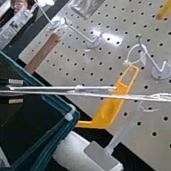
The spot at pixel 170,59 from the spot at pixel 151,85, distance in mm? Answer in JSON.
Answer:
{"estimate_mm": 57}
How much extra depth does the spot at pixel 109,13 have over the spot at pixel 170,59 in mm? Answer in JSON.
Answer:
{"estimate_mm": 148}
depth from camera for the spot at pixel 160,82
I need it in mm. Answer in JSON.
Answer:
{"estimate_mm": 317}
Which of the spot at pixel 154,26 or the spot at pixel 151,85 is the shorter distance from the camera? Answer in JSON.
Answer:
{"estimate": "spot at pixel 151,85"}
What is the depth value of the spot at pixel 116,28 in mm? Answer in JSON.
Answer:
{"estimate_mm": 437}
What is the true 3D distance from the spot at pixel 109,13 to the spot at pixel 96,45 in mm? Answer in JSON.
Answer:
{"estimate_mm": 101}
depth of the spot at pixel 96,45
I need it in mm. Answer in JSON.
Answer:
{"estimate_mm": 438}
